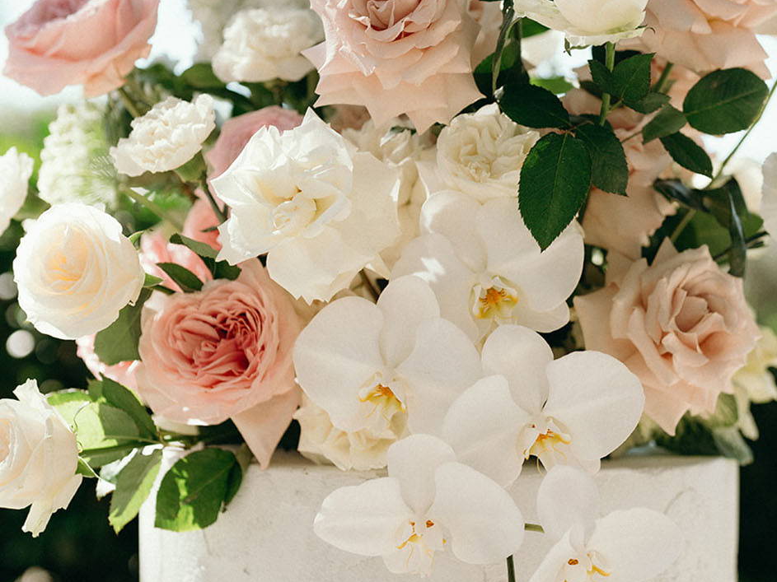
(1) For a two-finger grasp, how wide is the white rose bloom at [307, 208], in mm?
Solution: 86
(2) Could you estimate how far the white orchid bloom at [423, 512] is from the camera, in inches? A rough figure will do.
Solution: 32
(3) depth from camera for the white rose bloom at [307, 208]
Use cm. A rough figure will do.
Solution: 81
